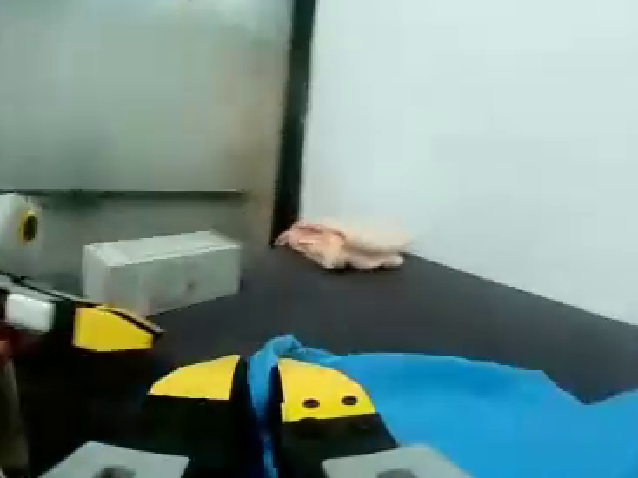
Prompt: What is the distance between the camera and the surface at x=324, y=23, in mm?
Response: 832 mm

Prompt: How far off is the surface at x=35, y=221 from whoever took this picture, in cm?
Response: 24 cm

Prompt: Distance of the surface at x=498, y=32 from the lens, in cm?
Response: 54 cm

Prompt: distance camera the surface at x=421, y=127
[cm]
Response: 70 cm

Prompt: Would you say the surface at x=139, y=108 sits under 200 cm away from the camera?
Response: Yes

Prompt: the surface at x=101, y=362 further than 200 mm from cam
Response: Yes

